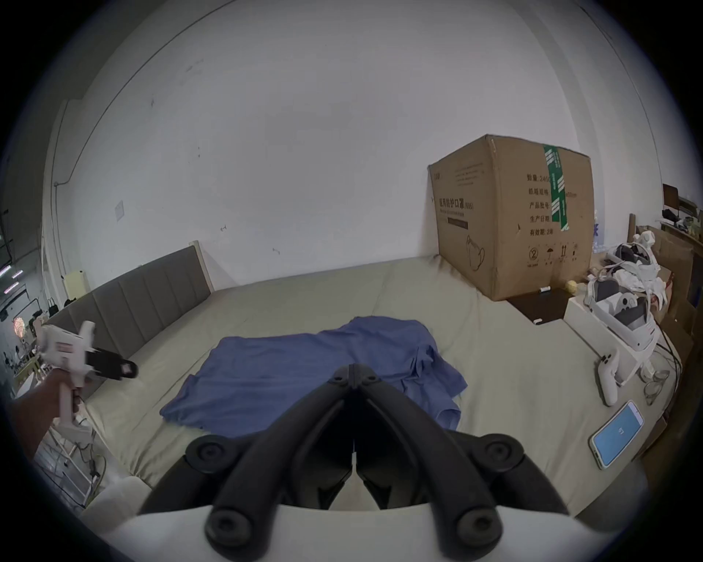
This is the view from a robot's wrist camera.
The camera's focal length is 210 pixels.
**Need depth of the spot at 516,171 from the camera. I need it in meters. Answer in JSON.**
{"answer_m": 0.407}

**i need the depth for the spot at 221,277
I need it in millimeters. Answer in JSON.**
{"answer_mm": 1258}

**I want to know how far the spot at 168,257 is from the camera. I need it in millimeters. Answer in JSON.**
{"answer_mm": 902}

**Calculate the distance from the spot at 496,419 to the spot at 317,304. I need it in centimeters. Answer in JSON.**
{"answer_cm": 66.1}

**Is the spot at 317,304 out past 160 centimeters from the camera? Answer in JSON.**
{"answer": false}

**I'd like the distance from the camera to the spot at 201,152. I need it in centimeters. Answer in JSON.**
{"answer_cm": 95.1}

